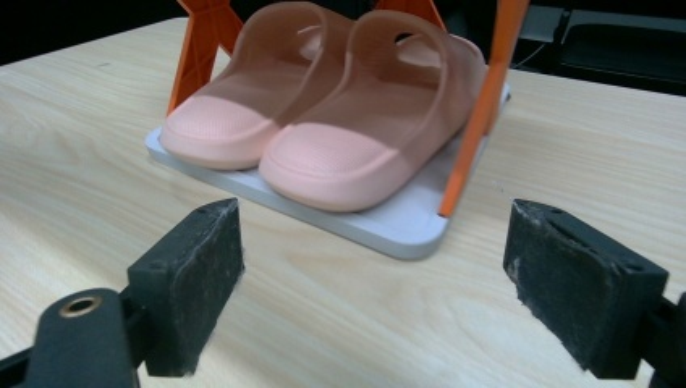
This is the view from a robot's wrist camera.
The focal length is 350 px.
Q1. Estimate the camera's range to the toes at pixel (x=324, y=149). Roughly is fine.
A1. 203 mm

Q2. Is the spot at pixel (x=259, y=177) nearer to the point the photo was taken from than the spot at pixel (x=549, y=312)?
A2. Nope

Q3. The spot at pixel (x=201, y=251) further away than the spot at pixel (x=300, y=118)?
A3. Nope

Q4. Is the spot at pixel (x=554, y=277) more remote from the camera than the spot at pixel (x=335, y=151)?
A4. Nope

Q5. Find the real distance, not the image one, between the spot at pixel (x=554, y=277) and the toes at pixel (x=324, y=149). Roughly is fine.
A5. 147 mm

